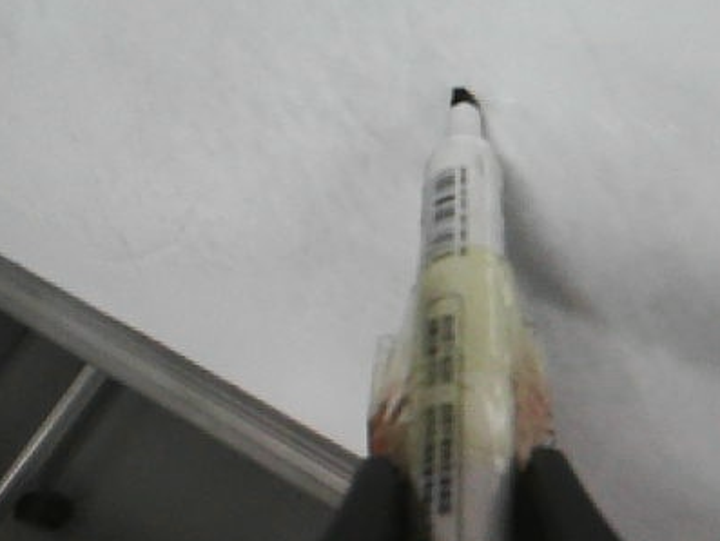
Q: Find the depth of the spot at pixel x=271, y=2. Report lengths in mm. A rough figure will do.
A: The camera is 205 millimeters from the spot at pixel x=271, y=2.
Q: How far is it from the spot at pixel x=390, y=443 over to the spot at pixel x=4, y=363 (mm)? A rough figure will do.
A: Looks like 1371 millimeters.
Q: Is the separation between the spot at pixel x=401, y=22 and the camera under 80 millimeters? True or false?
A: False.
